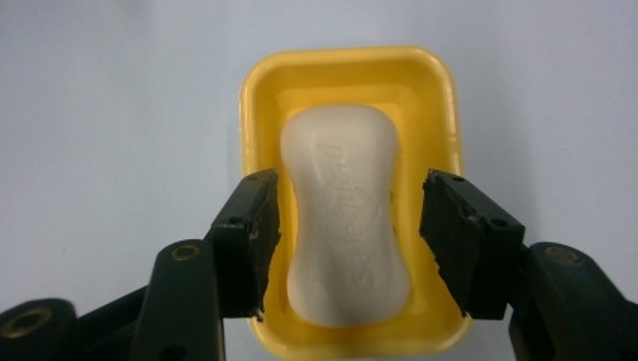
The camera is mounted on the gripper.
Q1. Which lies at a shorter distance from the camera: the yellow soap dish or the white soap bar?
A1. white soap bar

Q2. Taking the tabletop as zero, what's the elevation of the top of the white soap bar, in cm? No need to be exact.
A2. 4

